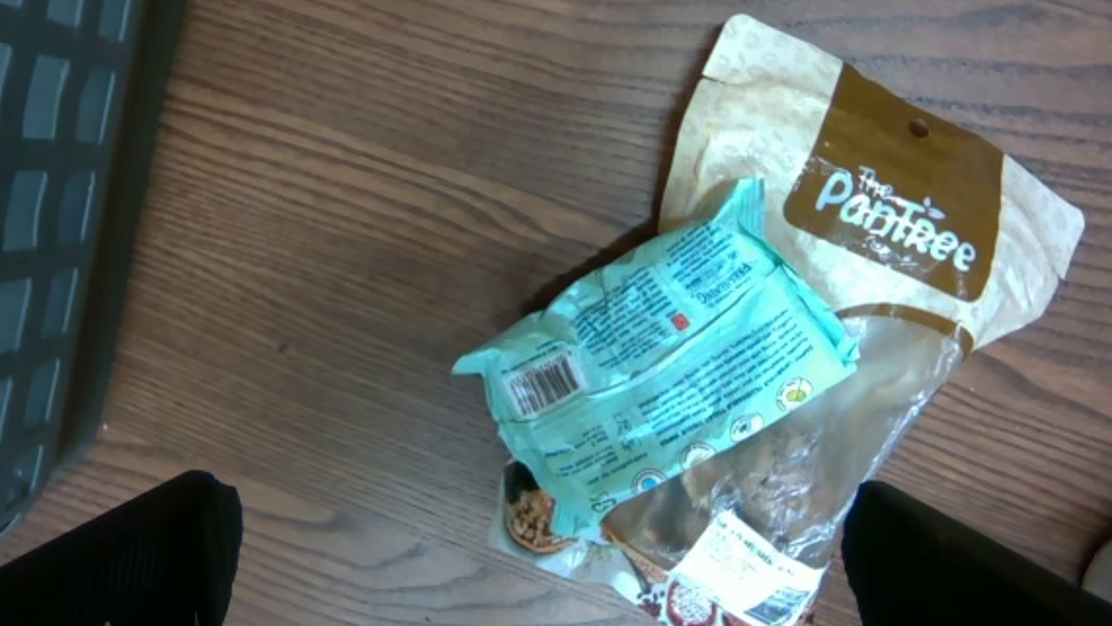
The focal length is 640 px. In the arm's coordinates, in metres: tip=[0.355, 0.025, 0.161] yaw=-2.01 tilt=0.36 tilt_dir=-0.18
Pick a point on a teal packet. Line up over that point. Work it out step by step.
Teal packet: at (691, 342)
Spot straight below the gripper: (567, 340)
Error right in the image ≈ 0.042 m
Error up in the image ≈ 0.002 m
Image right, in the arm's axes = (cos(yaw), sin(yaw)) = (cos(-2.01), sin(-2.01)) = (-0.425, -0.905)
Image up, in the arm's axes = (-sin(yaw), cos(yaw)) = (0.905, -0.425)
Move = error right × image right + error up × image up = 0.042 × (-0.425, -0.905) + 0.002 × (0.905, -0.425) = (-0.016, -0.039) m
New position = tip + move = (0.355, 0.025) + (-0.016, -0.039) = (0.339, -0.014) m
Distance to move = √((-0.016)² + (-0.039)²) = 0.042 m
Lined up before the move (within 0.02 m)? 0.042 ≥ 0.02, so no
